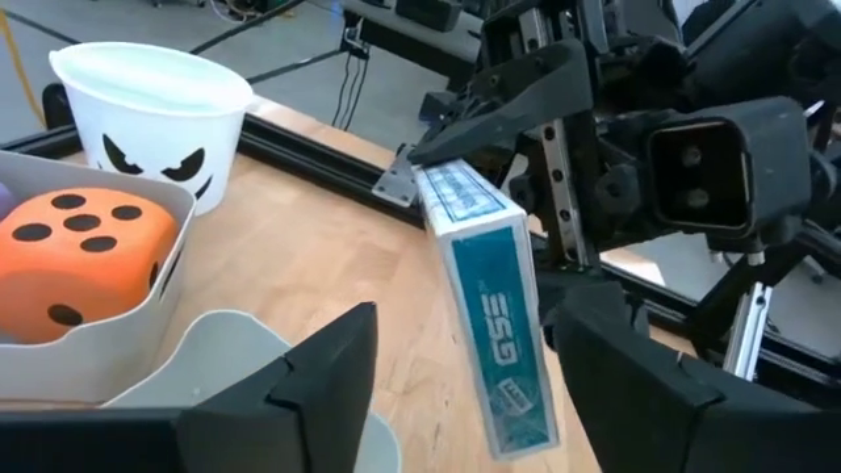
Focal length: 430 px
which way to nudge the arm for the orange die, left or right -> left
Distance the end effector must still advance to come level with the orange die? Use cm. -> 13.3 cm
